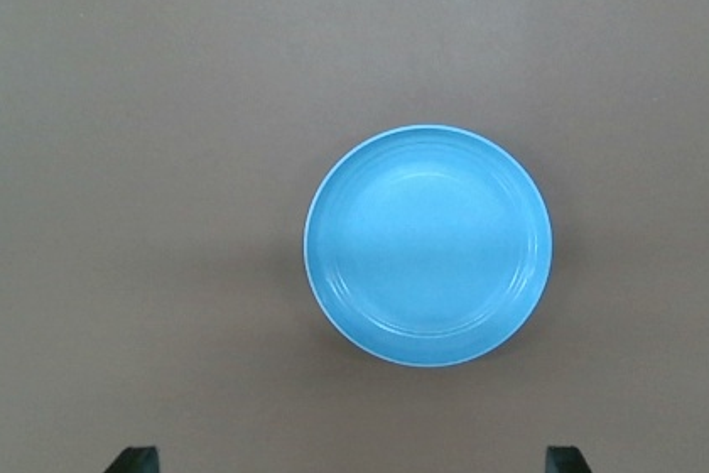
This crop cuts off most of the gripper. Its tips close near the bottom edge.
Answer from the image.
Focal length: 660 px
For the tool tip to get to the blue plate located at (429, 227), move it 0.04 m to the right, 0.02 m up and 0.38 m forward.
